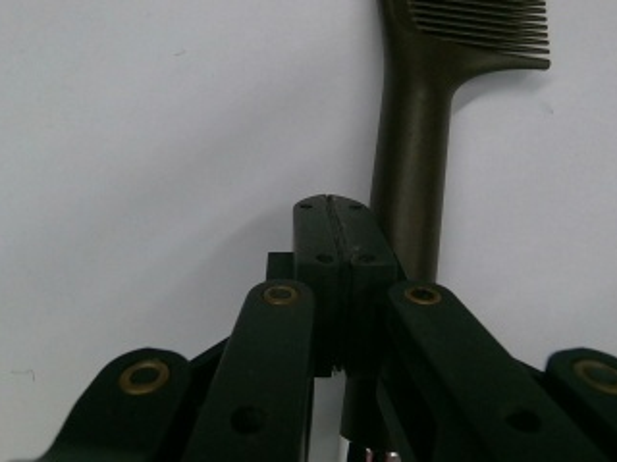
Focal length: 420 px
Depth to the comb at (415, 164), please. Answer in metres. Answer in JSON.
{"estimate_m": 0.103}
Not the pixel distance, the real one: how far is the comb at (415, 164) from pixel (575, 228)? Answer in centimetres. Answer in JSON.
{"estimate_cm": 5.2}
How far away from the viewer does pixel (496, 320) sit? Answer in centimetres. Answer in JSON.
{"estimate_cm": 11.5}
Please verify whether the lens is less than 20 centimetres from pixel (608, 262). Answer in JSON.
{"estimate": true}
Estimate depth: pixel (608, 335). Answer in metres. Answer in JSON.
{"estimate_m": 0.111}
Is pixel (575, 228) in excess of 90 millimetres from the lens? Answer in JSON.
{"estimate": true}
